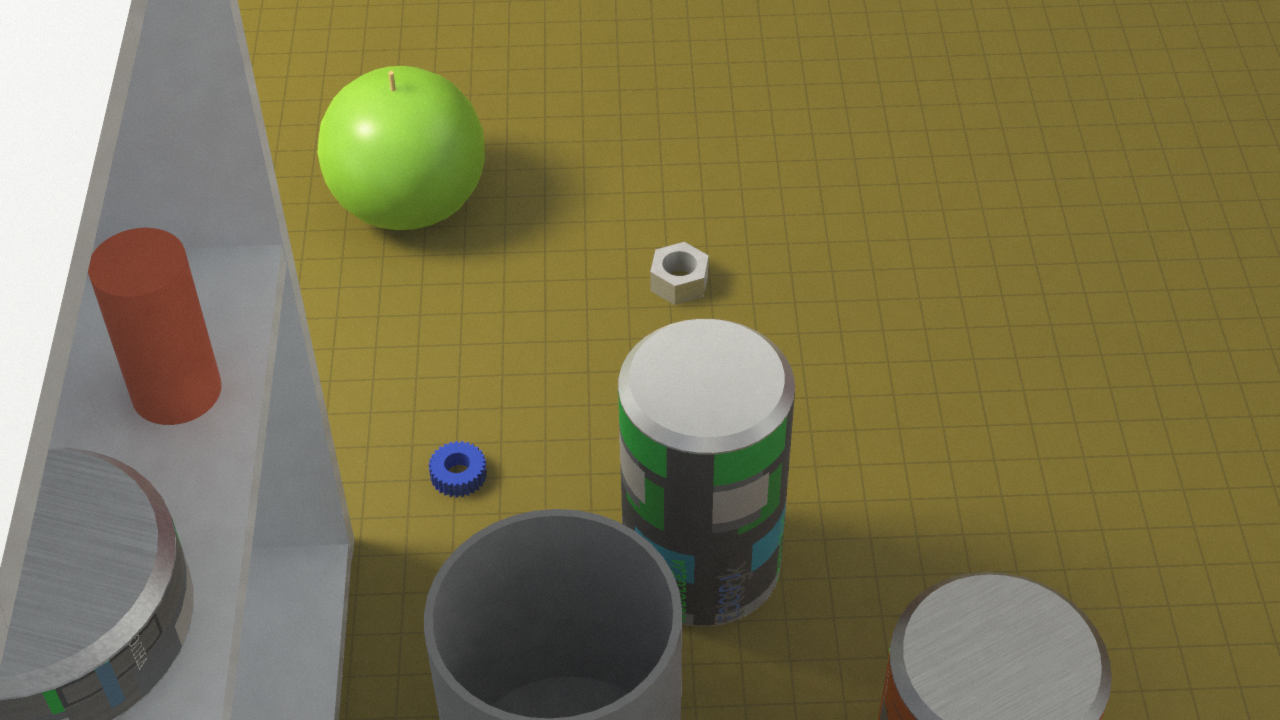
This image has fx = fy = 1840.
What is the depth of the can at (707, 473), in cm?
70.5
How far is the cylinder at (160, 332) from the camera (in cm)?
59.8
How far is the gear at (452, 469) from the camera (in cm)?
78.9
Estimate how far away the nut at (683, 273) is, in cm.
87.2
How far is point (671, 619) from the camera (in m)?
0.644
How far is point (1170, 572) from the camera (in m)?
0.773
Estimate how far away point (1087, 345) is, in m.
0.857
